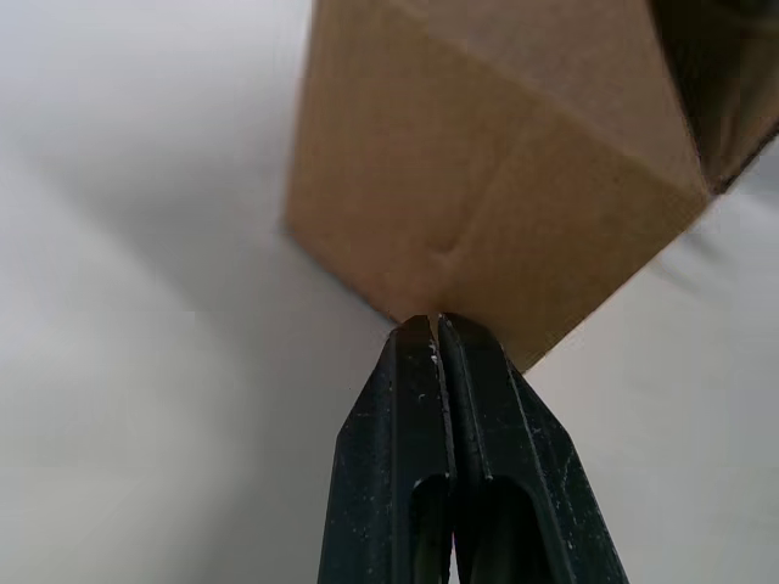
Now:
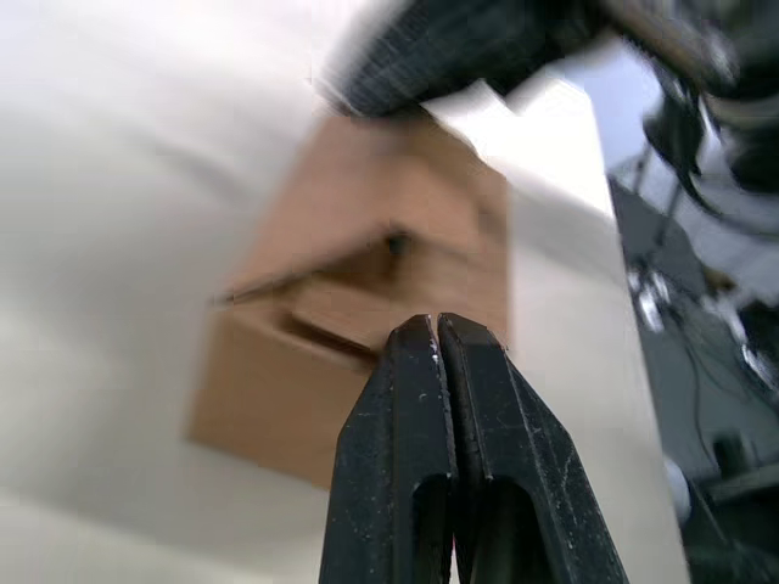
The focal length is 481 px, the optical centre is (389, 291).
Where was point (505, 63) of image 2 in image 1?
moved
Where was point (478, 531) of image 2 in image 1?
on the gripper
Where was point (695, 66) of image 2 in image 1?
out of view
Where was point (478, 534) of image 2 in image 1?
on the gripper
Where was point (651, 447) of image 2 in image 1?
out of view
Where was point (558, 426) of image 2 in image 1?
on the gripper
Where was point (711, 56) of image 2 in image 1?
out of view
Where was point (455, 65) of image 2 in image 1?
moved
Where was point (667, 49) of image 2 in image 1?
out of view
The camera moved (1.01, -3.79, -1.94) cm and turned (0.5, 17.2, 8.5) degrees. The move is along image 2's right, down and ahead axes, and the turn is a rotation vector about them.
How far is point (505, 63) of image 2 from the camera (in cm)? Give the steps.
In image 1: it moved, so can't triangulate
Depth by eye ≈ 11.1 cm
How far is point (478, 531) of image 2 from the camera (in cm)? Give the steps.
In image 1: it moves with the camera, so can't triangulate
Depth by eye ≈ 6.0 cm
